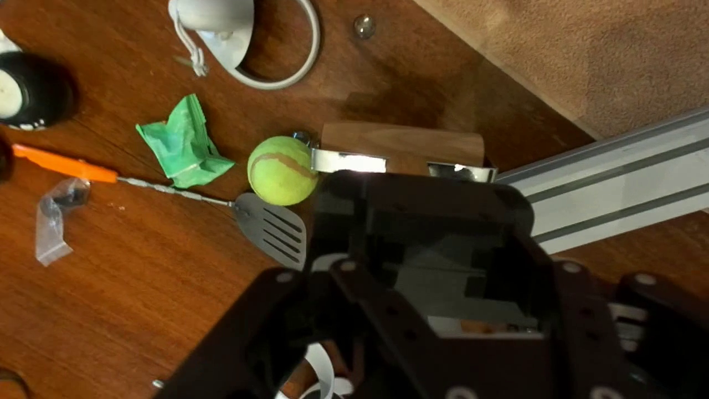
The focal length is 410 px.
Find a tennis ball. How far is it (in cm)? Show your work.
Position in the image: (281, 176)
Edges: (270, 138), (291, 204)
Size in pixels = sqrt((291 - 270)**2 + (204 - 138)**2) = 69 px
Physical size ~ 6.1 cm
Distance = focal length * physical size / size in pixels = 410 * 6.1 / 69 = 36.2 cm
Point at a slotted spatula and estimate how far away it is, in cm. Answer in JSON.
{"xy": [272, 226], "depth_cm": 40.3}
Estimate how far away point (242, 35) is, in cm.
31.4
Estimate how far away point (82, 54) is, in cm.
37.9
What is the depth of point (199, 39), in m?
0.365
